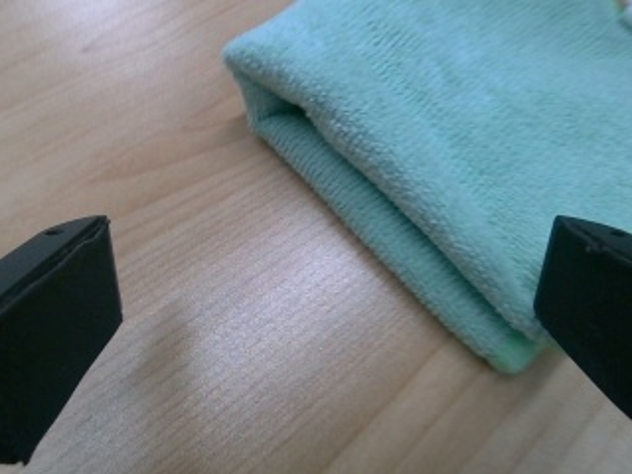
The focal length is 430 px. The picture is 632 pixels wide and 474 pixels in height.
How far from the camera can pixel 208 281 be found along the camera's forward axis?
12.1 cm

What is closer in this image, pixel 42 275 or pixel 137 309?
pixel 42 275

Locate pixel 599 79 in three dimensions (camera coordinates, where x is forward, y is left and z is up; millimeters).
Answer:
(135, -87, 48)

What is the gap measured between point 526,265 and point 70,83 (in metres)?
0.156

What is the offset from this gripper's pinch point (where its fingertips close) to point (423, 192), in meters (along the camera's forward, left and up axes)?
(0.003, -0.027, 0.007)

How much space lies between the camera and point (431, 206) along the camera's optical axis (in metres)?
0.110

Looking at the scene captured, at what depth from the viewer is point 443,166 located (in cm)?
11.4

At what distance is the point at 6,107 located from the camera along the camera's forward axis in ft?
0.469

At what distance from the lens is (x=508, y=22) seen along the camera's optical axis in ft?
0.458

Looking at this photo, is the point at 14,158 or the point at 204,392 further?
the point at 14,158

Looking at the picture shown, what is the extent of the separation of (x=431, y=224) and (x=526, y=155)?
0.114 ft

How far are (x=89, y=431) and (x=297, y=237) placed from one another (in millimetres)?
73

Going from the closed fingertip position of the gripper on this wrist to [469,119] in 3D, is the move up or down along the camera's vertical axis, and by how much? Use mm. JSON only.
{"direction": "up", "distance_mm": 28}

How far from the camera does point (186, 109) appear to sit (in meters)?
0.146

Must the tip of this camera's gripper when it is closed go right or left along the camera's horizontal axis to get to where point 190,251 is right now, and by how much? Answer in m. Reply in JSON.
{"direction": "left", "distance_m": 0.037}

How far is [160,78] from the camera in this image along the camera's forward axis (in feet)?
0.498

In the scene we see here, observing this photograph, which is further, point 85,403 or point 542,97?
point 542,97

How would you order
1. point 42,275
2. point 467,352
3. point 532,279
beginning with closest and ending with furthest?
point 42,275
point 532,279
point 467,352

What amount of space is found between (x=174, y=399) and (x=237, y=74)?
93 mm

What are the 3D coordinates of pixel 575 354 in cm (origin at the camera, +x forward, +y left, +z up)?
(7.7, -4.6, -2.1)

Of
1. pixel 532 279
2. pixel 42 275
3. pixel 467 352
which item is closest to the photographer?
pixel 42 275

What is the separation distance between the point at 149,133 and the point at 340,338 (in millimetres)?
92

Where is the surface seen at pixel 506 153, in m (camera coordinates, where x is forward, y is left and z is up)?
(0.119, -0.052, 0.023)

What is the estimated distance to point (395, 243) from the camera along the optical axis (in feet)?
0.392

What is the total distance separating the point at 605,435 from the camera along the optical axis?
10.9 cm

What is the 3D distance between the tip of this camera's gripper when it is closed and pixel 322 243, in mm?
21
